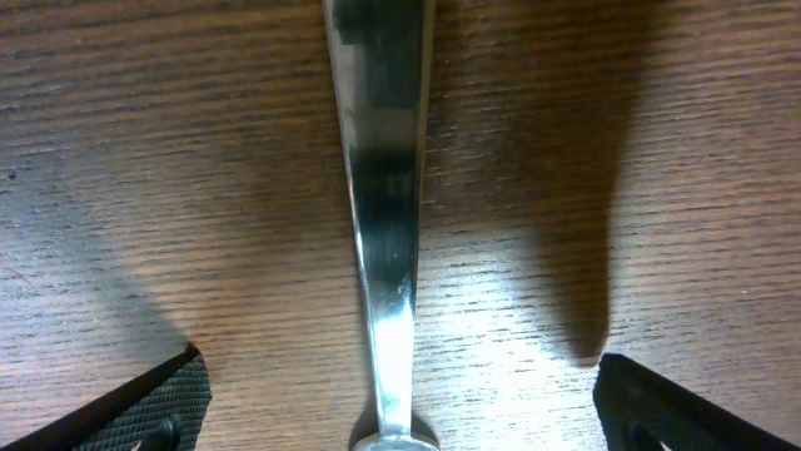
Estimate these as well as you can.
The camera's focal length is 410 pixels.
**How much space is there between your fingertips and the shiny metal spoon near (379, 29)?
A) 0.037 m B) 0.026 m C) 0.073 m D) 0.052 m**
C

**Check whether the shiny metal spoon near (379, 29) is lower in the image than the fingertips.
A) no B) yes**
A

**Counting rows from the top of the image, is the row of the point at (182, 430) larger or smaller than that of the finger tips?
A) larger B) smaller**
A

